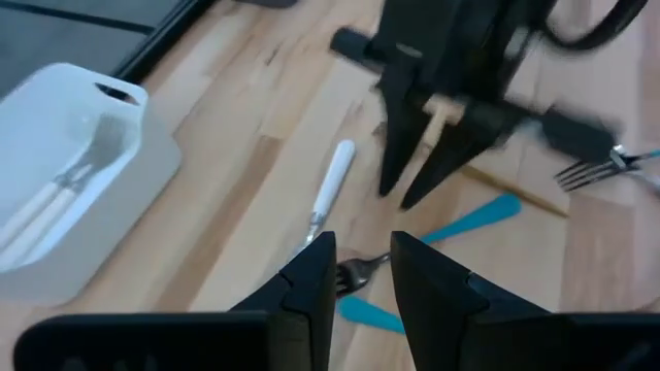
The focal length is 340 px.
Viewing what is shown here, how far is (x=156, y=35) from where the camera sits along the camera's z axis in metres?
0.436

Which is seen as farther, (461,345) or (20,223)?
(20,223)

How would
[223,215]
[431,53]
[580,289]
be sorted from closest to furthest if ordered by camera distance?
[431,53] → [580,289] → [223,215]

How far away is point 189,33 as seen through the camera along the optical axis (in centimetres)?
45.7

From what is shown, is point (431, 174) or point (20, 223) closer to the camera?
point (431, 174)

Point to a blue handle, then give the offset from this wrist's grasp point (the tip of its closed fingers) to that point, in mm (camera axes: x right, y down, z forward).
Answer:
(372, 315), offset (19, 77, 141)

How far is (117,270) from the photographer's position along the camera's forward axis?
0.963 feet

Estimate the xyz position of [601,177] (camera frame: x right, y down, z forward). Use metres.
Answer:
(0.232, -0.009, 0.285)

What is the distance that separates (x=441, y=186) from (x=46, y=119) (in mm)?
388

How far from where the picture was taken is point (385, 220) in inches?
11.40

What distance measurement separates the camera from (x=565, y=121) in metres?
0.164

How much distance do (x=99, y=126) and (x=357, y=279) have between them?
32.4 cm

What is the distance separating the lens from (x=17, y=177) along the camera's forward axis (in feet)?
1.052

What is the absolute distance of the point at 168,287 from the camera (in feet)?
0.922

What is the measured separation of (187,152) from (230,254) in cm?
13.2

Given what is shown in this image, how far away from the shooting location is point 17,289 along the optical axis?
0.237m

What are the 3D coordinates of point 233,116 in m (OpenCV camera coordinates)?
(-0.111, -0.080, 0.370)

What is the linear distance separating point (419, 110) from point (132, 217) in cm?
27.0
